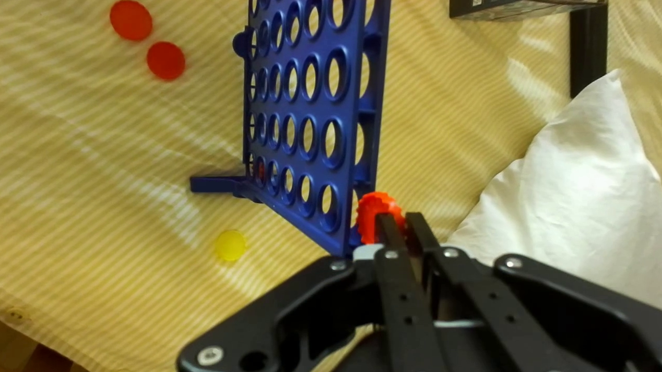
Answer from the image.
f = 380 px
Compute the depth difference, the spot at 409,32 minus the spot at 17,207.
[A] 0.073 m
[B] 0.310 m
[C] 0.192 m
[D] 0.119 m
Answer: D
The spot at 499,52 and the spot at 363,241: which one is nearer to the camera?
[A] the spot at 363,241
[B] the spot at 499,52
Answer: A
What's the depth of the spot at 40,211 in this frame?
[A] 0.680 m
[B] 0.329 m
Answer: B
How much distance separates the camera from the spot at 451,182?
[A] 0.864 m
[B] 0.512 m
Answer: B
